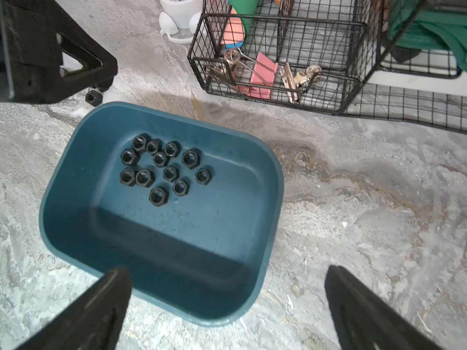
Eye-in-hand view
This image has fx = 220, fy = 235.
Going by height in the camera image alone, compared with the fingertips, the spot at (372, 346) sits lower.
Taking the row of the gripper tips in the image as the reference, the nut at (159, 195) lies above it.
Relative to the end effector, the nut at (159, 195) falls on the left.
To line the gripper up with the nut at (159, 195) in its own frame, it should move 9 cm left and 8 cm down.
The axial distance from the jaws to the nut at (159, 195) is 16 cm.
